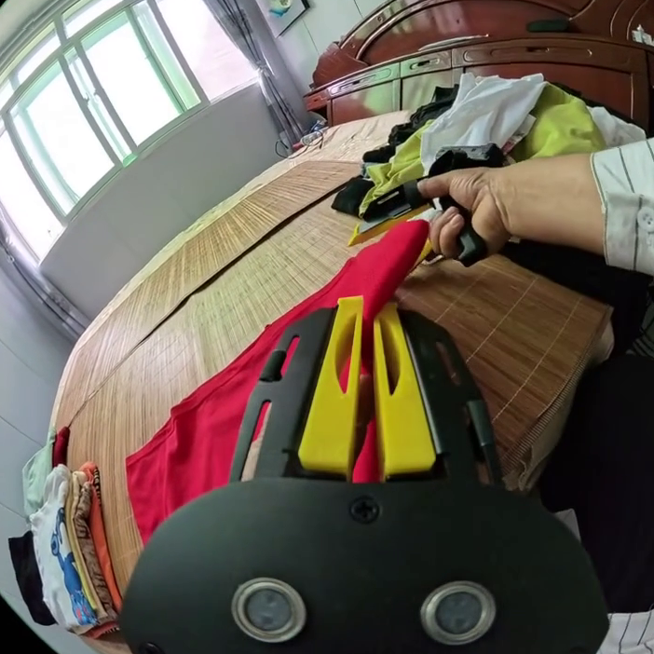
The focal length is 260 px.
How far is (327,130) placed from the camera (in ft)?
6.341

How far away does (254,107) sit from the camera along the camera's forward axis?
7.790 ft

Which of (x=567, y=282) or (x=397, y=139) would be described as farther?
(x=397, y=139)

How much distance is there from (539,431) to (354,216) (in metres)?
0.781

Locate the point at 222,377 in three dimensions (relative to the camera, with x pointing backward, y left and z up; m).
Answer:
(-0.604, 0.252, -0.122)

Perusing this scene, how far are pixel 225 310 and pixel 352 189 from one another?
0.607 metres

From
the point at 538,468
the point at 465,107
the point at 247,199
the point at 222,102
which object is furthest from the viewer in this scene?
the point at 222,102

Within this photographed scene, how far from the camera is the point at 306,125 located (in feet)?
8.582

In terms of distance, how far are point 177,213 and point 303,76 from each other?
2.121 m

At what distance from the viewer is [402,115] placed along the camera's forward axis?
115.3 centimetres

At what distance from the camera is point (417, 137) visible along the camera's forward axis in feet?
1.944

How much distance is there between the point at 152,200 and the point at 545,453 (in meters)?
3.486

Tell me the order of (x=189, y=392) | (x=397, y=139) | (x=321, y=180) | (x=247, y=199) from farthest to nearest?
1. (x=247, y=199)
2. (x=321, y=180)
3. (x=397, y=139)
4. (x=189, y=392)

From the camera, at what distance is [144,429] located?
2.125 ft

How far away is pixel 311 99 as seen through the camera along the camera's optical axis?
6.652 feet

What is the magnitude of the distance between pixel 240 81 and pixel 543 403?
12.393 ft

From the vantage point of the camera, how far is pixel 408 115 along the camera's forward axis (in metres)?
1.121

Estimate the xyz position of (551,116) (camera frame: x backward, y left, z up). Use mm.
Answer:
(-299, -457, 439)

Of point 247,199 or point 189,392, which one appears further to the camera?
point 247,199

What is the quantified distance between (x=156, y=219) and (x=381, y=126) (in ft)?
8.455

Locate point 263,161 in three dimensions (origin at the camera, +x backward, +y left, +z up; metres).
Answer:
(-2.780, 0.837, 1.975)

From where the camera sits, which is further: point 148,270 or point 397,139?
point 148,270

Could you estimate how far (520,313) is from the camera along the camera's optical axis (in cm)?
36.1
